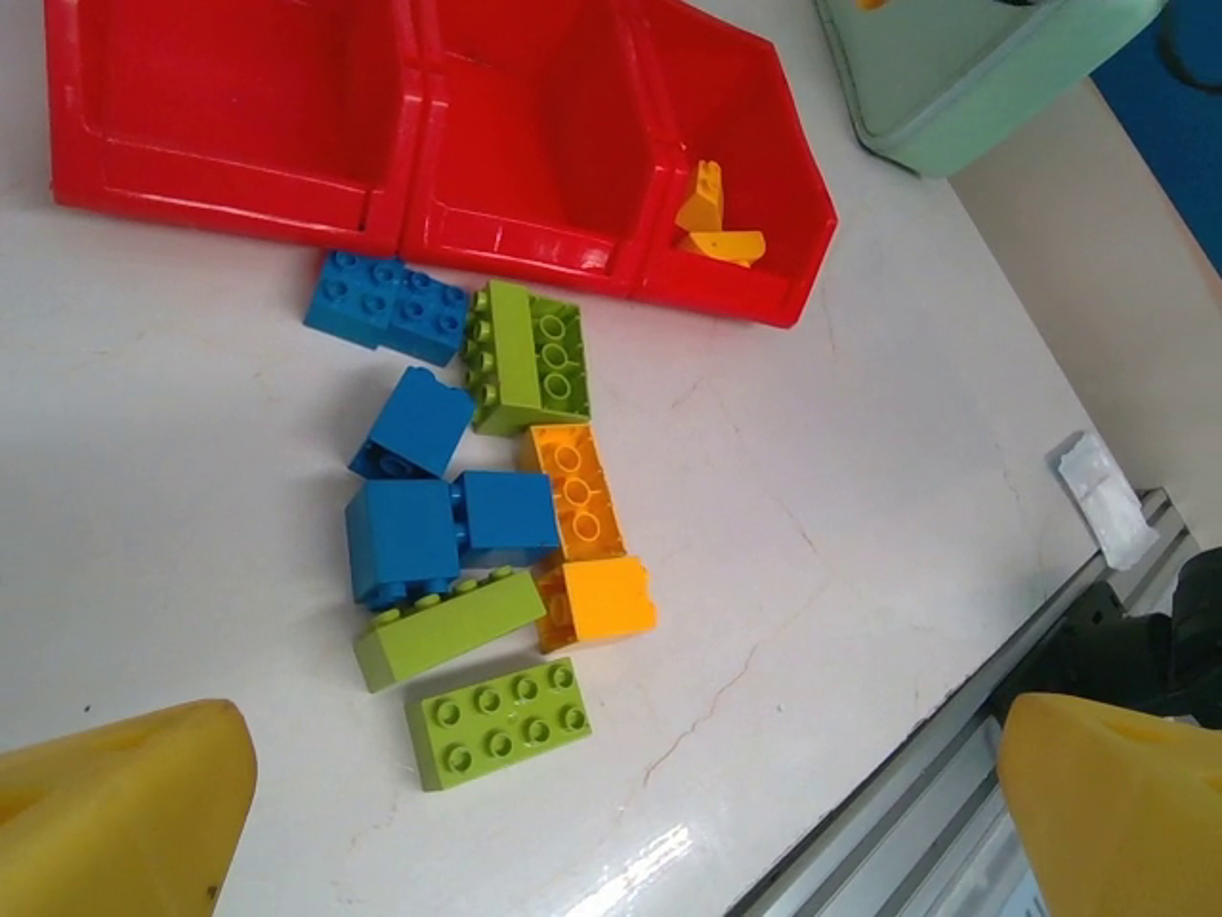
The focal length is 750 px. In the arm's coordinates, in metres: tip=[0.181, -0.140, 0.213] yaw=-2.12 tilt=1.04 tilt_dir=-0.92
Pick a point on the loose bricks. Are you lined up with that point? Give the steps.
Loose bricks: pixel (487, 516)
Going straight down, the gripper lands at: (303, 809)
Offset right in the picture ≈ 0.044 m
Offset up in the picture ≈ 0.103 m
Picture right, in the arm's axes = (cos(yaw), sin(yaw)) = (cos(-2.12), sin(-2.12)) = (-0.522, -0.853)
Picture up, in the arm's axes = (-sin(yaw), cos(yaw)) = (0.853, -0.522)
Move = offset right × picture right + offset up × picture up = 0.044 × (-0.522, -0.853) + 0.103 × (0.853, -0.522) = (0.065, -0.091) m
Target = tip + move = (0.181, -0.140) + (0.065, -0.091) = (0.246, -0.231) m
Length of the move = √(0.065² + (-0.091)²) = 0.112 m
Lined up (within 0.02 m)? 0.112 ≥ 0.02, so no
